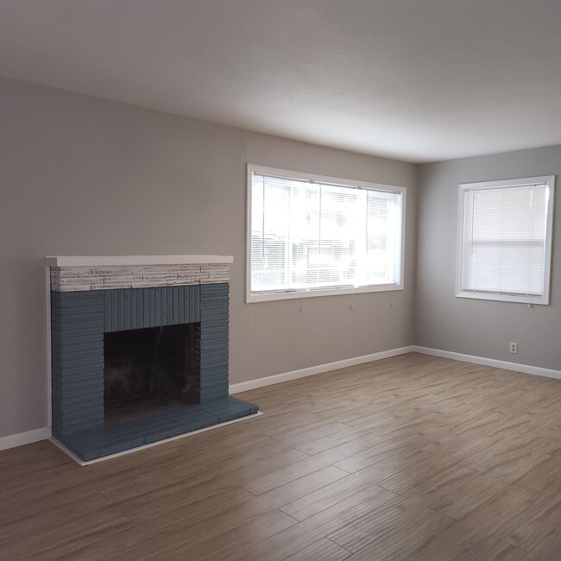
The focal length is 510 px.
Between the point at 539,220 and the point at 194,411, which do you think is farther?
the point at 539,220

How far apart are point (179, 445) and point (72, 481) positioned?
2.48 ft

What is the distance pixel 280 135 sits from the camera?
16.2ft

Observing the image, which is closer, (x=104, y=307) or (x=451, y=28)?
(x=451, y=28)

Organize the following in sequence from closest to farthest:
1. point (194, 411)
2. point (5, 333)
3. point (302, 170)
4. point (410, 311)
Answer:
point (5, 333) → point (194, 411) → point (302, 170) → point (410, 311)

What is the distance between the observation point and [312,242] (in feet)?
17.9

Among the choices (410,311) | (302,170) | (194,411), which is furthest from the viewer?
(410,311)

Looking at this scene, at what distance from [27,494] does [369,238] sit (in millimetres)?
4483

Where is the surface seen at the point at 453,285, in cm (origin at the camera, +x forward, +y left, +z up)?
(637, -216, -6)

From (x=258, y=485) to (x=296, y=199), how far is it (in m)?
3.07

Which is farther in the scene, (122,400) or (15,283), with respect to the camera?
(122,400)

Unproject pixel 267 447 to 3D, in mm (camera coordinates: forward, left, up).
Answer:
(3535, 87, -1154)

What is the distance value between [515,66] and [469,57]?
35 centimetres

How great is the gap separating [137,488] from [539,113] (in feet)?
13.2

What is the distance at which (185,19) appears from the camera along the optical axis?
2.46m

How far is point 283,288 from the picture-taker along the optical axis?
519cm

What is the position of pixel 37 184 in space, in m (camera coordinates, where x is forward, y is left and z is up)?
(3.53, 1.68, 0.66)

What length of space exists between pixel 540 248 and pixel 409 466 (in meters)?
3.41

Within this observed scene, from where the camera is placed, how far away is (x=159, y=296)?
3955mm

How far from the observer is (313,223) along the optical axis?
215 inches

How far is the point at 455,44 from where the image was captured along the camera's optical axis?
8.98 ft

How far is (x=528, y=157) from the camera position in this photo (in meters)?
5.61

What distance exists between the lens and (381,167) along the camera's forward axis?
6188 mm
